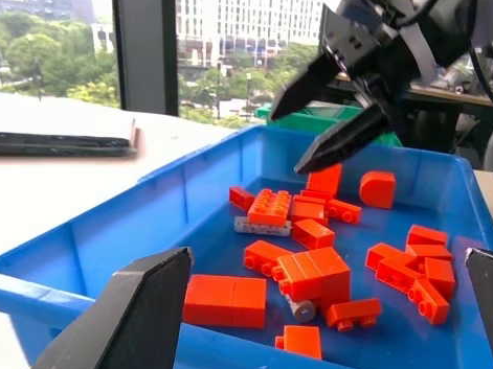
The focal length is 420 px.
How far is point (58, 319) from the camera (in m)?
0.154
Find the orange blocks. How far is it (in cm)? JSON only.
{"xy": [314, 275], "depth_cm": 24.0}
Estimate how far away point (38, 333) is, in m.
0.173
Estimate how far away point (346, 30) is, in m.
0.295
